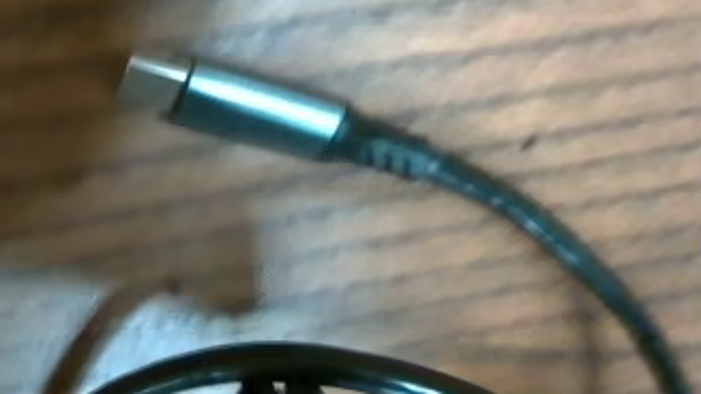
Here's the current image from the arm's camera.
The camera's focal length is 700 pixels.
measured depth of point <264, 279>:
11 cm
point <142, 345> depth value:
10 cm
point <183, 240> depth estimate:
10 cm
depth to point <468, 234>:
12 cm
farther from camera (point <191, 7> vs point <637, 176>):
point <637, 176>
